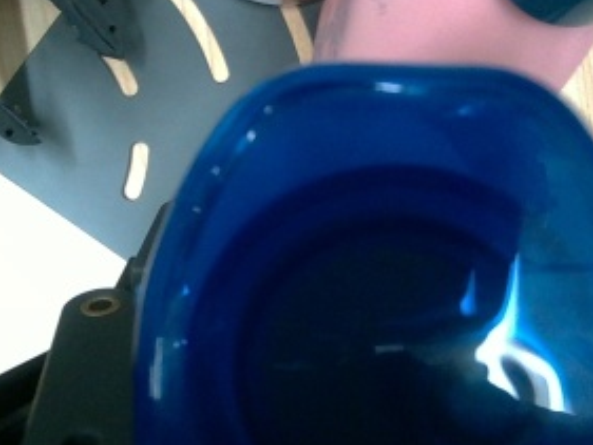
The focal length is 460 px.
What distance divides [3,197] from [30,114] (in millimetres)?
38

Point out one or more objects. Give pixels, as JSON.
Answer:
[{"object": "blue cap", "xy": [414, 275]}]

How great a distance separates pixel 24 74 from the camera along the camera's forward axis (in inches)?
7.21

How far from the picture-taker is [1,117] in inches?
6.09

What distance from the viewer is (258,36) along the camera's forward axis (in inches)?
7.96

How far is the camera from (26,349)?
18.8cm

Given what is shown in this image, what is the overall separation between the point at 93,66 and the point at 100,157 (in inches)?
1.57

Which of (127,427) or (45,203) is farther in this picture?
(45,203)

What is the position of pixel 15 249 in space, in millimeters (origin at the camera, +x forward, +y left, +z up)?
(186, 122, -12)

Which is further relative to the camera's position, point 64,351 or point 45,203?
point 45,203

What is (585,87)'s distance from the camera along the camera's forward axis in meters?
0.23

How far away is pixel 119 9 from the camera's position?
0.622 ft

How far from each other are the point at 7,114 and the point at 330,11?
0.13 meters

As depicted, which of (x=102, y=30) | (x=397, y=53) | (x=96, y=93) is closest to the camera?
(x=397, y=53)

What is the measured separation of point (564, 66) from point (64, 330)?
12.4cm

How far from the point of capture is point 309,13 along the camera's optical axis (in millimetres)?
206

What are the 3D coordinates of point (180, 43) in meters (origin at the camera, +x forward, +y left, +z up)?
(0.195, 0.051, 0.079)

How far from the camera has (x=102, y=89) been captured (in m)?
0.19
